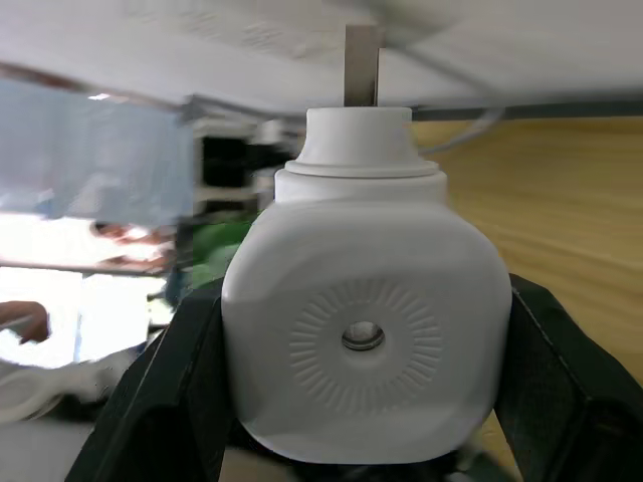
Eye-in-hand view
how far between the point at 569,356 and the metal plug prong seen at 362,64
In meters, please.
As the crow flies, the point at 569,356 to the metal plug prong seen at 362,64 is 0.070 m.
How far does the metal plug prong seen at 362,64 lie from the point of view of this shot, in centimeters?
Relative to the camera, the metal plug prong seen at 362,64 sits at a depth of 8.7 cm.
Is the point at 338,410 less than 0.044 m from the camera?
No
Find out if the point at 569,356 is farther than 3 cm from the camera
Yes
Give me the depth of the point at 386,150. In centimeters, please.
The camera is separated from the point at 386,150 by 7.8 cm.
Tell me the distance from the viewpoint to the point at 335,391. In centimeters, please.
Seen from the camera, the point at 335,391 lies at a depth of 7.9 cm.
